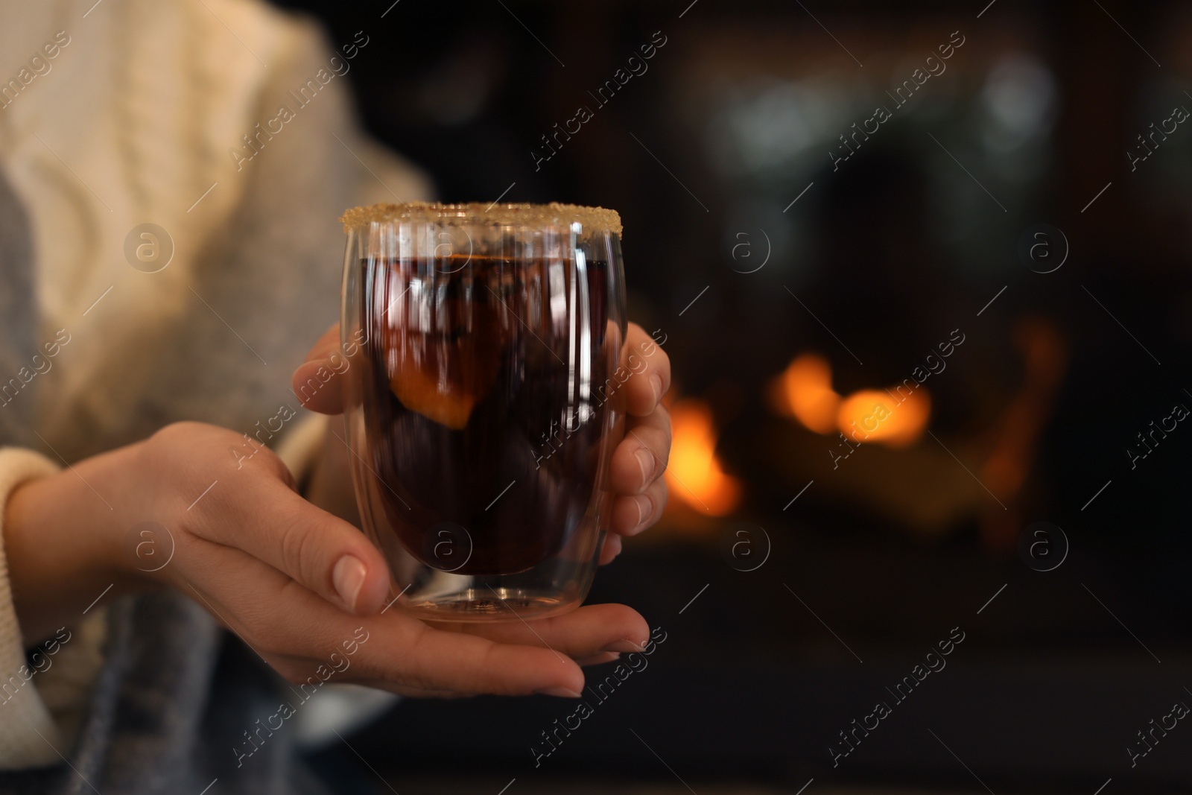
**Question:** need distance the sugar crystal rim at (486, 214) to the glass cup at (483, 399)
a. 5.3 cm
b. 7.7 cm
**Answer:** a

**Question:** Checking: how far is the sugar crystal rim from my camera right now?
a. 40.0 cm
b. 20.0 cm
**Answer:** a

**Question:** Not the pixel distance, the real one: how far is the point at (319, 641) from the point at (512, 261)?
a. 23.9 cm
b. 12.4 cm
**Answer:** b

**Question:** What depth does the camera see the glass cup at?
a. 167.1 cm
b. 41.0 cm
c. 82.7 cm
d. 20.3 cm
**Answer:** b

